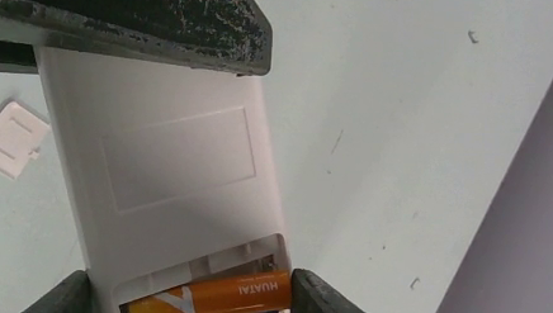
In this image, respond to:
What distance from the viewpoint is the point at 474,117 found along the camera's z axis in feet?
2.15

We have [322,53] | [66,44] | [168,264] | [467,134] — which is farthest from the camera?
[467,134]

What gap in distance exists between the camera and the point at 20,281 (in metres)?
0.39

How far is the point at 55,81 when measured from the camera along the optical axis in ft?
0.39

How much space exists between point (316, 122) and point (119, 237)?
418 mm

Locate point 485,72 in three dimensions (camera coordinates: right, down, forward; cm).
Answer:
(22.6, -9.0, 65.6)

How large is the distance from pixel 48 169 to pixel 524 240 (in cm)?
56.4

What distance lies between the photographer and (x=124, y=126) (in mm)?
124

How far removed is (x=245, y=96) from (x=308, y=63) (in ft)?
1.27

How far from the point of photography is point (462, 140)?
64.8 centimetres

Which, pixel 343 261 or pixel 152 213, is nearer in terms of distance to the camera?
pixel 152 213

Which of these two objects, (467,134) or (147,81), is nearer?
(147,81)

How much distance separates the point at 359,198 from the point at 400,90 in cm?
11.7

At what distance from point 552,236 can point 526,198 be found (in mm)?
55

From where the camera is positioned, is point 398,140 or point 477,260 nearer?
point 398,140

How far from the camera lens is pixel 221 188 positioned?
0.451ft

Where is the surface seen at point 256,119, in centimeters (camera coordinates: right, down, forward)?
(-0.6, -0.9, 14.3)

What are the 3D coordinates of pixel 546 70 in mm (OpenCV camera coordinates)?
(316, -100, 716)

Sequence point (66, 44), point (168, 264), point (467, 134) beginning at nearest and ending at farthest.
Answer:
1. point (66, 44)
2. point (168, 264)
3. point (467, 134)

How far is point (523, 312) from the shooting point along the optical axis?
2.147 ft

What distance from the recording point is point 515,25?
676 mm

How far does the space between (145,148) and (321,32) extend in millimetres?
420

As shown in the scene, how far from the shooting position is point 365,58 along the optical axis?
558mm
